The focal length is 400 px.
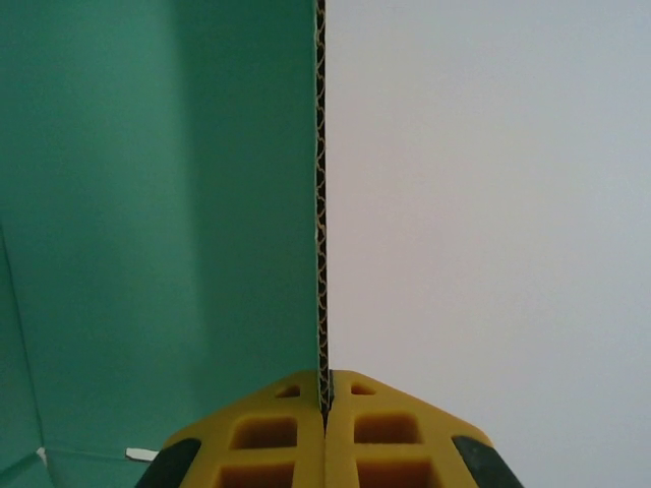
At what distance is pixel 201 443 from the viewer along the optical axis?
2.48 inches

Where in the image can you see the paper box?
[153, 224]

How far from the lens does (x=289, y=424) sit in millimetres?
72

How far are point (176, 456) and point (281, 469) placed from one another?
0.016 m

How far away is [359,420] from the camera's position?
0.072m

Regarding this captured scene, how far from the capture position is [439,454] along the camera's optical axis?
2.32 inches

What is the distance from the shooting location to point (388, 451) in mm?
60

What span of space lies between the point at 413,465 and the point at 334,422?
0.59 inches

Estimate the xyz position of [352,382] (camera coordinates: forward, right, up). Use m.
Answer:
(0.085, 0.005, -0.030)

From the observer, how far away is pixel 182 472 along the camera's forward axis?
5.7 centimetres

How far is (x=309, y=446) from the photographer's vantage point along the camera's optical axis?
62 mm

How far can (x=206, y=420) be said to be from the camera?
71 millimetres

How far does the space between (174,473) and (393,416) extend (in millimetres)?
38

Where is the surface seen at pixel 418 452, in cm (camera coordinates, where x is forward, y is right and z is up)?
(6.0, 1.4, -3.2)
